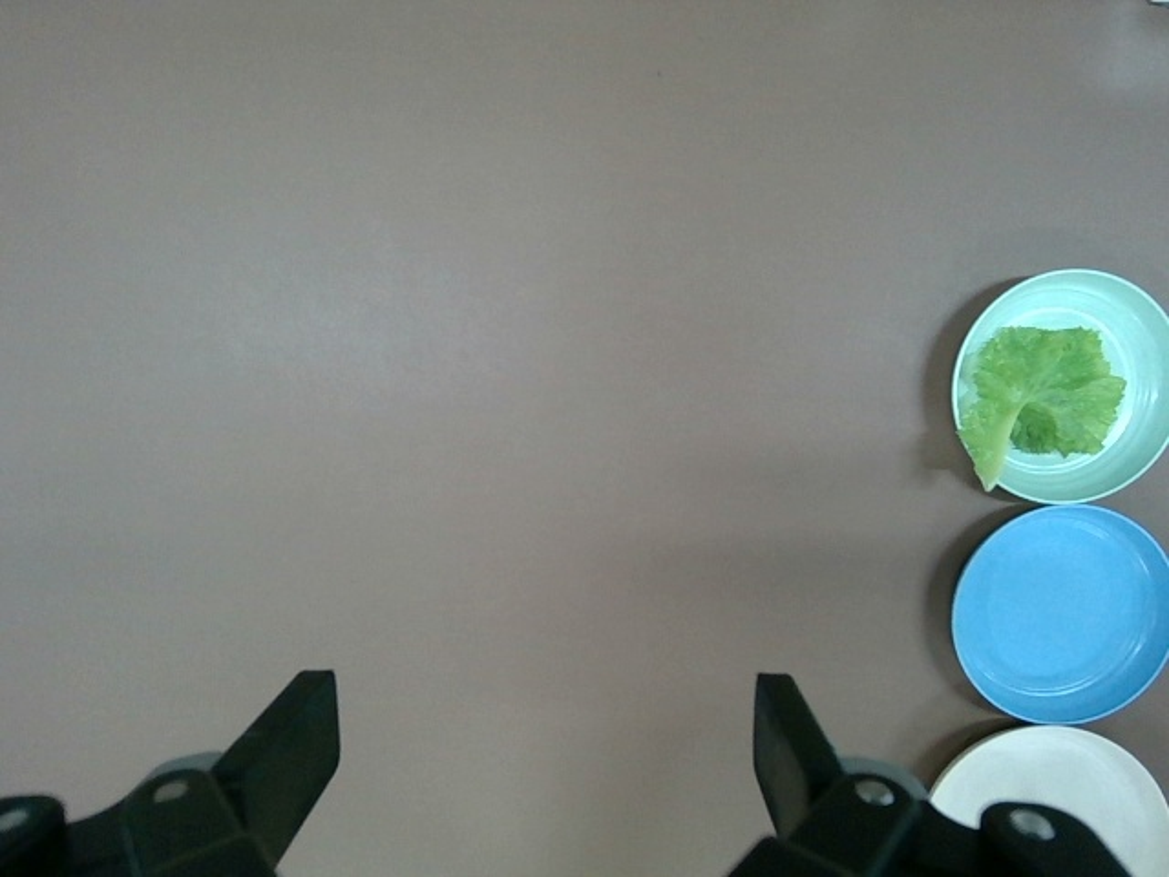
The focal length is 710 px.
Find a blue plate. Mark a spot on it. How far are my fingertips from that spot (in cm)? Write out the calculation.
Where the fingertips would meet: at (545, 714), depth ≈ 16.4 cm
Blue plate: at (1062, 602), depth ≈ 62.8 cm
Ahead = object depth − fingertip depth = 62.8 − 16.4 = 46.4 cm
Right of the fingertips ≈ 43.3 cm
Down from the fingertips ≈ 7.7 cm
Distance = √(ahead² + right² + down²) = √(46.4² + 43.3² + 7.7²) = 63.9 cm
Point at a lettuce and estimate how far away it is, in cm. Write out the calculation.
Location: (1049, 393)
Edge pixels: (960, 422), (1109, 368)
Size in the image = √((1109 − 960)² + (422 − 368)²) = 158 px
Real size ≈ 14.0 cm
Depth = focal length × real size / size in the image = 710 × 14.0 / 158 = 62.9 cm
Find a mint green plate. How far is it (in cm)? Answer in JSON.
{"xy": [1073, 296], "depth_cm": 59.8}
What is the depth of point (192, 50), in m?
0.592
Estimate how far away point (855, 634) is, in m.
0.638
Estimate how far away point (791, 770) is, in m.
0.120
